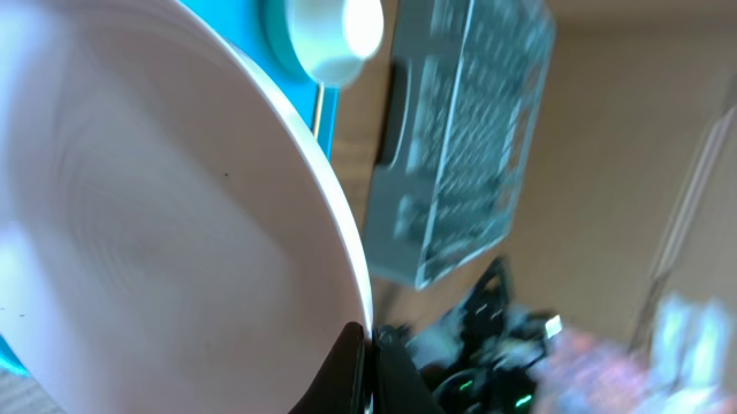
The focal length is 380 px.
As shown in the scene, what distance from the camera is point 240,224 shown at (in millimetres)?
124

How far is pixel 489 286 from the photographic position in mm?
539

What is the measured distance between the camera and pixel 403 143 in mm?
530

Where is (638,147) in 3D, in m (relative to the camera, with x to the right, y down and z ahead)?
(0.652, -0.147, 0.899)

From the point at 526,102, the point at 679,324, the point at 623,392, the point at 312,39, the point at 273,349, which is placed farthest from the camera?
the point at 623,392

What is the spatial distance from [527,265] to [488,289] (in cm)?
61.4

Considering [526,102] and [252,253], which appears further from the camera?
[526,102]

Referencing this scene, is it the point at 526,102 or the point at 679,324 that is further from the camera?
the point at 679,324

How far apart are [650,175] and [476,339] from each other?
0.679m

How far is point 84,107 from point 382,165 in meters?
0.448

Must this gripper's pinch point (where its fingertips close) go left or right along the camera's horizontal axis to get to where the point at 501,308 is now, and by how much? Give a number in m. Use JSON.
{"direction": "right", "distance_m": 0.186}

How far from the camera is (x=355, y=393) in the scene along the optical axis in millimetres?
62

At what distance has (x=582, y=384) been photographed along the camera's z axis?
1.045 m

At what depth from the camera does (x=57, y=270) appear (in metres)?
0.143

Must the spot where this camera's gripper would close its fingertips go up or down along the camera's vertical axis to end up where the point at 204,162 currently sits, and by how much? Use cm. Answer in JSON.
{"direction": "up", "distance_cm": 4.8}

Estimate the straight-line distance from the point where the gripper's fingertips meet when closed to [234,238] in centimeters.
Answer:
5.9

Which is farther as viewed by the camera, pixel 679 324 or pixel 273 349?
pixel 679 324

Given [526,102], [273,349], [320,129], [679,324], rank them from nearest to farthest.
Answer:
[273,349] < [320,129] < [526,102] < [679,324]

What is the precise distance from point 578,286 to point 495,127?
0.584 m

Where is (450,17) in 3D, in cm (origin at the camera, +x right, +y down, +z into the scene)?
(10.4, -24.4, 47.6)

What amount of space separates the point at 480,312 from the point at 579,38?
0.795 metres

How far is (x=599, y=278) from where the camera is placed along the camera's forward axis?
0.994m

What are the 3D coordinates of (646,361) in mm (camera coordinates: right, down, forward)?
(722, 401, 965)

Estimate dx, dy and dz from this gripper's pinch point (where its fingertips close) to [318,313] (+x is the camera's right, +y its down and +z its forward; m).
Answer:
(-0.015, -0.001, 0.022)

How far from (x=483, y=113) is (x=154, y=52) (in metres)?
0.623

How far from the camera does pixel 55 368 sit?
14.1 centimetres

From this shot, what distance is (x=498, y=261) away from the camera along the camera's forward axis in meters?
0.620
